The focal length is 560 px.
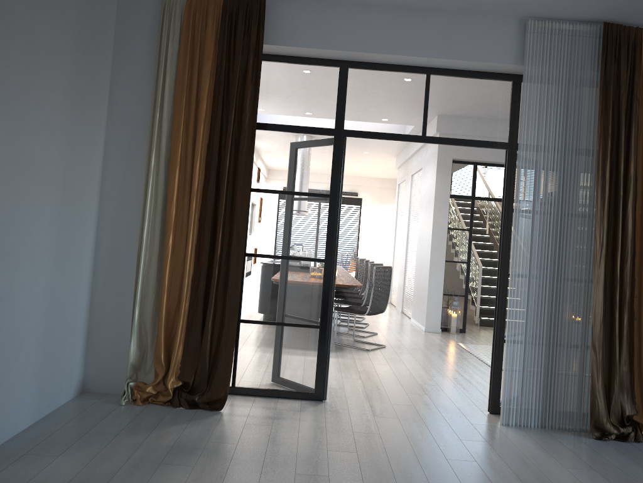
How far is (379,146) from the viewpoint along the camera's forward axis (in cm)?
1172

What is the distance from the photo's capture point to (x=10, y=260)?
3.01 meters

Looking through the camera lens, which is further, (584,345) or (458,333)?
(458,333)

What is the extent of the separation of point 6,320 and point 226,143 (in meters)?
1.83

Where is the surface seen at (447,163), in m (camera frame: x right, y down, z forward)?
(1.95, -0.99, 8.64)

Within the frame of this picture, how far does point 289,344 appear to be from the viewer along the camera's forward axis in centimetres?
438

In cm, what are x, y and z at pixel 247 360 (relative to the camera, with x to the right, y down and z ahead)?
(-58, 105, 438)

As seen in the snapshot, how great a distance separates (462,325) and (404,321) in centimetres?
113

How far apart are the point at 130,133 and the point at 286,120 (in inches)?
46.9

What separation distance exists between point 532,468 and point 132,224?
3158mm

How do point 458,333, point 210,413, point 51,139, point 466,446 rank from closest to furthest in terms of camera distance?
point 51,139 < point 466,446 < point 210,413 < point 458,333

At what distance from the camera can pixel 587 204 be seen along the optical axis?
4178 mm

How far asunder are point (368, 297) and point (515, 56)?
4.21 metres

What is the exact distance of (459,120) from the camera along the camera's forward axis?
14.6 feet

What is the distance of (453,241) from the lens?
8802 millimetres

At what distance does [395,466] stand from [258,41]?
304 centimetres

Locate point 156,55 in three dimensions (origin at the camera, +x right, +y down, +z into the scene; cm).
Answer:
(-124, -129, 419)

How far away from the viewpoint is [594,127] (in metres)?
4.21

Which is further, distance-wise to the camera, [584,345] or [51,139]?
[584,345]

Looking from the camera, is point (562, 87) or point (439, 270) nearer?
point (562, 87)

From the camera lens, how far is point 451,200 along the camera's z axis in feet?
29.0

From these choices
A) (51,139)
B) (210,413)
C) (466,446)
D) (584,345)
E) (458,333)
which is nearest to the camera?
(51,139)

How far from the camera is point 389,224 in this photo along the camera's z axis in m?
17.0
